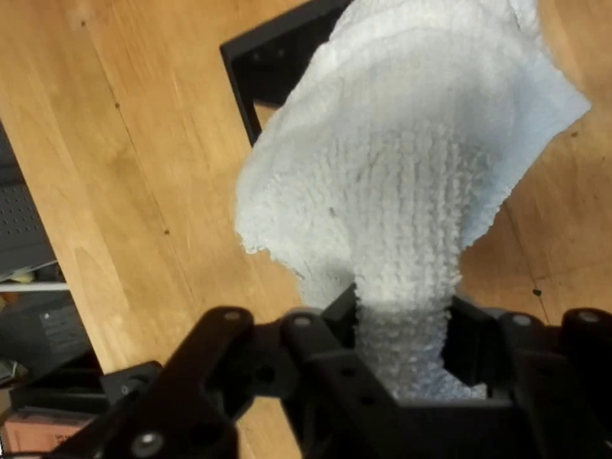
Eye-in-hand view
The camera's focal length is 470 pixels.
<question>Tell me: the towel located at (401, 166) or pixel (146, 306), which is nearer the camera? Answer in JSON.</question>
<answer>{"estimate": "towel located at (401, 166)"}</answer>
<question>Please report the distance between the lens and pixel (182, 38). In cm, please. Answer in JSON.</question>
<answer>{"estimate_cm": 43.4}</answer>
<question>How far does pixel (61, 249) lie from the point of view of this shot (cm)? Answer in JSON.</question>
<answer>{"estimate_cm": 51.7}</answer>
